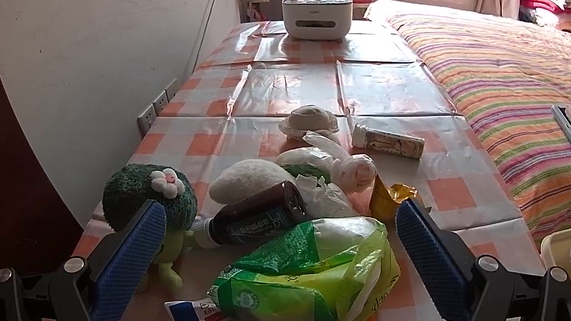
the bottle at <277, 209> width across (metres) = 0.039
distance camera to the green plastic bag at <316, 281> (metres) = 0.170
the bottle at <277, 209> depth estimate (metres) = 0.237
